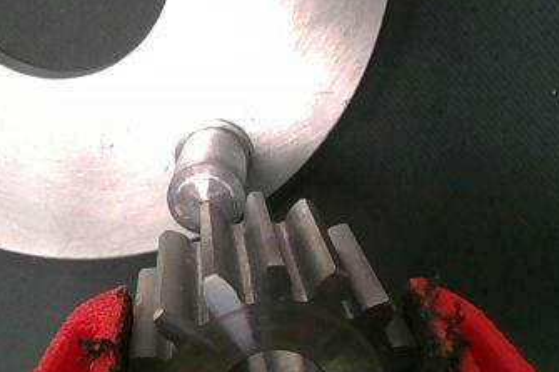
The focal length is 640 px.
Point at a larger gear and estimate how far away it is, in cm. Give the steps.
Location: (271, 341)
Edges: (130, 351), (412, 351)
Apparent size = 412 − 130 = 282 px
Physical size ≈ 3.7 cm
Depth = focal length × physical size / apparent size = 640 × 3.7 / 282 = 8.4 cm
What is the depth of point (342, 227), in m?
0.101
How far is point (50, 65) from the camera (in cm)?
14.1
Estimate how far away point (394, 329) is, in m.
0.086
